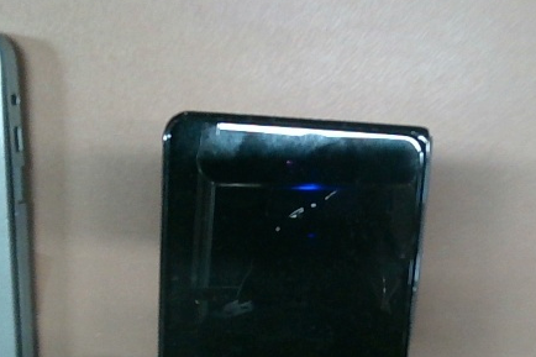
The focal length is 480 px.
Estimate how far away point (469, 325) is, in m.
0.161
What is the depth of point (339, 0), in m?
0.145
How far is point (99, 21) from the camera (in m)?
0.152
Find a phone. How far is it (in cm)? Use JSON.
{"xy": [290, 250], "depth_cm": 12.3}
